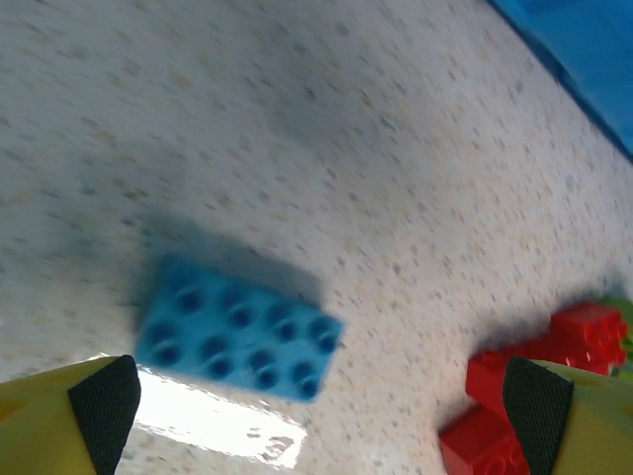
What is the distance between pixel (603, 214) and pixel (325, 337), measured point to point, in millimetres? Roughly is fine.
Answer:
191 mm
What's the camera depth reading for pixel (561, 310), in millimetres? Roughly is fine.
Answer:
219 mm
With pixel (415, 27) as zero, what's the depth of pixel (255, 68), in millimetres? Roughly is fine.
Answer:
-23 mm
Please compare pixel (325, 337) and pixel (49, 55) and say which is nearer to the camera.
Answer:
pixel (49, 55)
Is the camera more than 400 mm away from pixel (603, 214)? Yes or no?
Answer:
no
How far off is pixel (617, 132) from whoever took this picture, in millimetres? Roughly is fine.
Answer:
185 mm
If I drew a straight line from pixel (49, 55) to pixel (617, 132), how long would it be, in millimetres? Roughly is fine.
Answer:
234 mm
